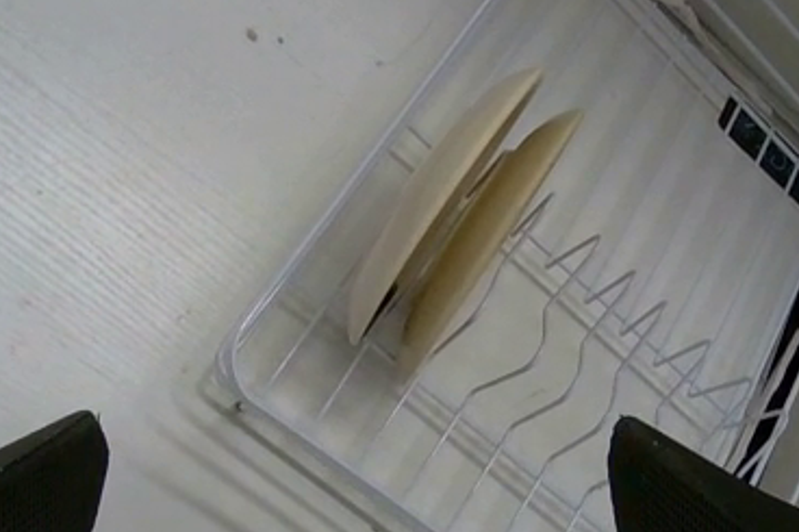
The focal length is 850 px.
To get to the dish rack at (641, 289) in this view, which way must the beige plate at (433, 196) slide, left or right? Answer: right
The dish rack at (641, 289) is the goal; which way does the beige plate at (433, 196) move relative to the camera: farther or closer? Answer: farther
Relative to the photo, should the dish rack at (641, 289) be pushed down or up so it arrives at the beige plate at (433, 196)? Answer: up
